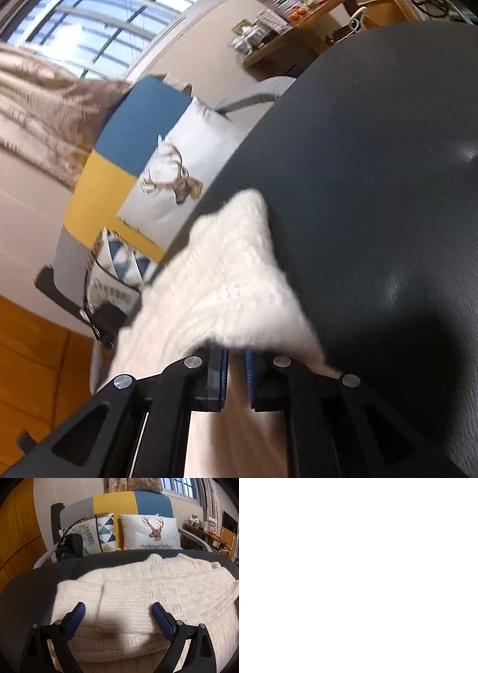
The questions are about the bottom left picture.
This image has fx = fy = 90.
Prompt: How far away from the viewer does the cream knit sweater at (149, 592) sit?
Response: 13.8 centimetres

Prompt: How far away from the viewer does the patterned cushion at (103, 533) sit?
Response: 61.8 centimetres

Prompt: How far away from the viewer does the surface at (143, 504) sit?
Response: 59.6 centimetres

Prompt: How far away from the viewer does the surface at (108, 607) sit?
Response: 12.0 centimetres

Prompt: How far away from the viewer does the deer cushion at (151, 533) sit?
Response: 60.0 centimetres

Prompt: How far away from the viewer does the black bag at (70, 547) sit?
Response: 55.9 centimetres

